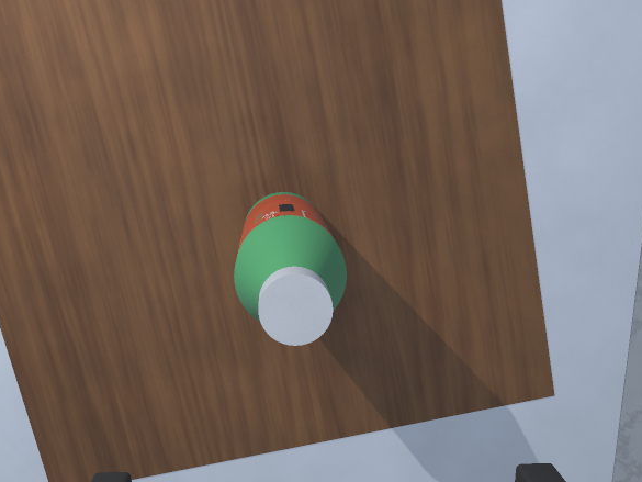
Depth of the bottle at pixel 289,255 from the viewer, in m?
Somewhere near 0.262 m.
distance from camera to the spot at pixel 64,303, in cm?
Its depth is about 40.7 cm.
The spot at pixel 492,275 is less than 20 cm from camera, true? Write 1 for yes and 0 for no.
0
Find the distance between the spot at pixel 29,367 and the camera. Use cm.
41.4 cm from the camera.
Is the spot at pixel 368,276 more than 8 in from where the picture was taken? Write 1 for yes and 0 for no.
1
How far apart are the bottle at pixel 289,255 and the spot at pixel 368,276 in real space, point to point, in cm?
About 16.9 cm apart.
